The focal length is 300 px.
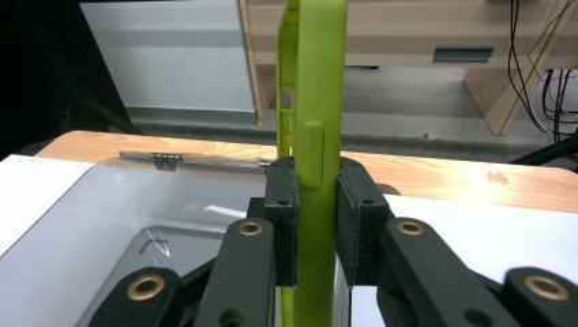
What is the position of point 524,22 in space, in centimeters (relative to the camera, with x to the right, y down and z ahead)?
(84.1, -50.2, 105.0)

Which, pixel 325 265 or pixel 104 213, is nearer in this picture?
pixel 325 265

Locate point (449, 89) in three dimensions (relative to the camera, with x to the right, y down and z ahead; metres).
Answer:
(0.948, -0.436, 1.737)

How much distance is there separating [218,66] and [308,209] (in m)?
1.41

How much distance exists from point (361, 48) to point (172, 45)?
0.84 metres

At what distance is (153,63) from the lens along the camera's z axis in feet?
4.67

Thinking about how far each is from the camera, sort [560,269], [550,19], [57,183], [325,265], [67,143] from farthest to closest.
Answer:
[550,19] → [67,143] → [57,183] → [560,269] → [325,265]

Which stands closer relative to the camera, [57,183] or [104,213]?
[104,213]

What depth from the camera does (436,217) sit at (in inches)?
12.39

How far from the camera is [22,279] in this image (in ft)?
0.68

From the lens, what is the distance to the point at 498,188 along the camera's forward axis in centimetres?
36.6

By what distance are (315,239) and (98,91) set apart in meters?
1.55

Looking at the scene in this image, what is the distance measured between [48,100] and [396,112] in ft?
5.56

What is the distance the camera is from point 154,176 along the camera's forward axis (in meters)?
0.28

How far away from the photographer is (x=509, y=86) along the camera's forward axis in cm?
129.4

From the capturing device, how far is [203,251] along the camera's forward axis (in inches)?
11.90

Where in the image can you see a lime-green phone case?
[314, 102]

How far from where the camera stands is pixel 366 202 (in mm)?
78
